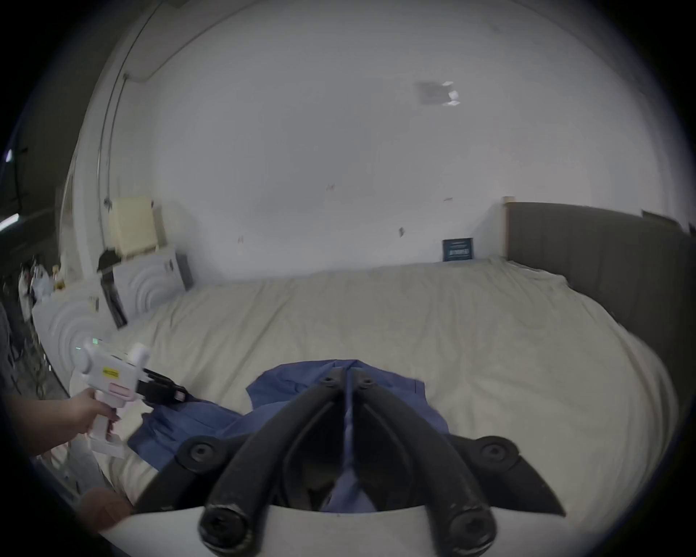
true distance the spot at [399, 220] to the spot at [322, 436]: 1.061 m
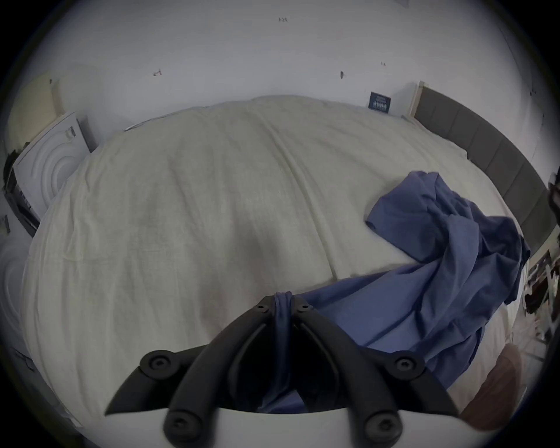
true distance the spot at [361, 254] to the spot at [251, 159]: 0.212 m
